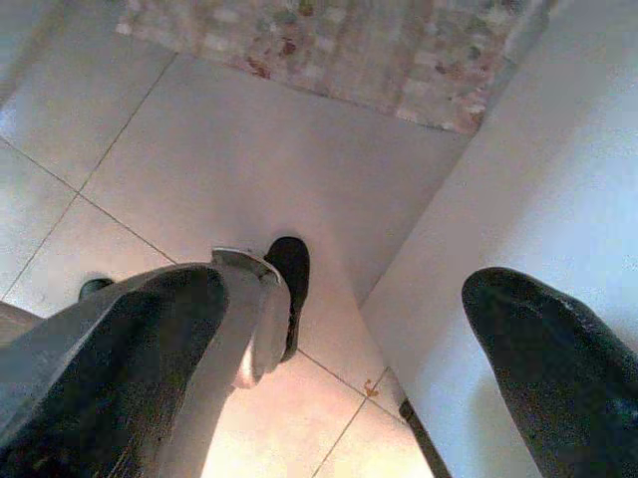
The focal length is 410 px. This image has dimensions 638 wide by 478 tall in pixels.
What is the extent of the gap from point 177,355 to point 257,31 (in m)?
0.699

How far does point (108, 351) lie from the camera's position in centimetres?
6.1

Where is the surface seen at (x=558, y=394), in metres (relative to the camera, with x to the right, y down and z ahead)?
(0.042, 0.028, 0.071)

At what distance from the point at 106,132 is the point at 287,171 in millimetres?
315

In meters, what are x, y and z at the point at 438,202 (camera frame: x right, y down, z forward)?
(0.174, -0.047, 0.595)

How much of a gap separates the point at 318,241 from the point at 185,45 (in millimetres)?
401

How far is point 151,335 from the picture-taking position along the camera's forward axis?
0.067m

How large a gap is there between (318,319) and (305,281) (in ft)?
0.214

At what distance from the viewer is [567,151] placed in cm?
28.9

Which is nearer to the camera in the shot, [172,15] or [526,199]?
[526,199]

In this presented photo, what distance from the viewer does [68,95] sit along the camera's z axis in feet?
2.224

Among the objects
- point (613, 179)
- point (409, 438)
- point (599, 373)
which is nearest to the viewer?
point (599, 373)

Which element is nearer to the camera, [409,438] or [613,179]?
[613,179]

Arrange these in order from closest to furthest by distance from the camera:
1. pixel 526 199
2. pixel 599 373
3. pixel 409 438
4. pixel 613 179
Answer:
pixel 599 373 < pixel 613 179 < pixel 526 199 < pixel 409 438

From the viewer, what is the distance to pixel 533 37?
2.091 ft

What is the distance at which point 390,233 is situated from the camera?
2.124 ft

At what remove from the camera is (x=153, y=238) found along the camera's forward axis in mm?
665

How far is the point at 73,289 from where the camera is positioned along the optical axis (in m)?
0.673

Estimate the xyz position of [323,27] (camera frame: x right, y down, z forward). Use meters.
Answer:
(0.006, -0.343, 0.663)

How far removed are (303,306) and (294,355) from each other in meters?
0.081

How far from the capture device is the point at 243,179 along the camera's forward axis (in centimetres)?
66.2

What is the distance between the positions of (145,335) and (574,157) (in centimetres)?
29.9
